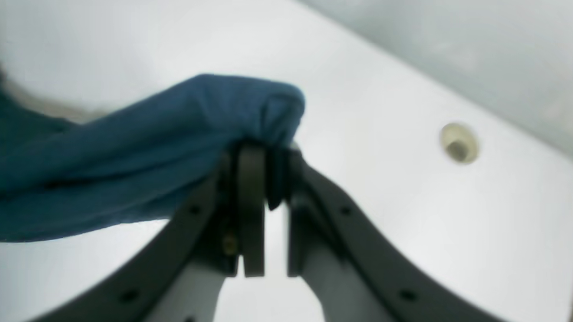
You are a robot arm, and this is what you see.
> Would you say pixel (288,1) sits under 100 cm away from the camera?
yes
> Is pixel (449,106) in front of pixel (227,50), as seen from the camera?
no
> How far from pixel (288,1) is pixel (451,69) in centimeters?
approximately 30.0 cm
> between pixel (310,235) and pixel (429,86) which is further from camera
pixel (429,86)
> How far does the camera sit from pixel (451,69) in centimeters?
approximately 57.1 cm
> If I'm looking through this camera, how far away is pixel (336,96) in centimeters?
approximately 52.2 cm
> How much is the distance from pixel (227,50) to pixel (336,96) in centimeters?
approximately 18.2 cm
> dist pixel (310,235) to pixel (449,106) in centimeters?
approximately 57.5 cm
